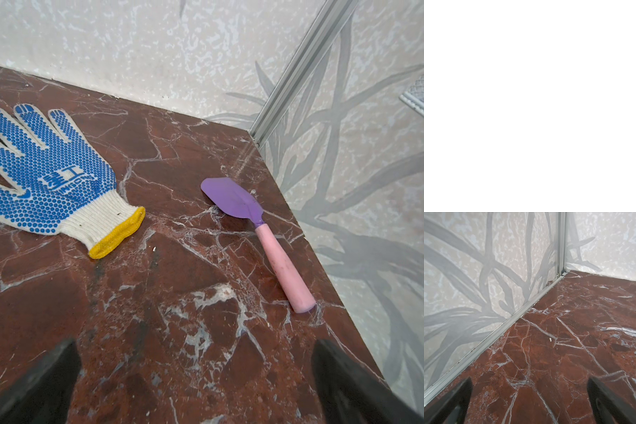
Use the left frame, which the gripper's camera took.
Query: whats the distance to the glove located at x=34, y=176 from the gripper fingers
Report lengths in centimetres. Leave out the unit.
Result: 23.8
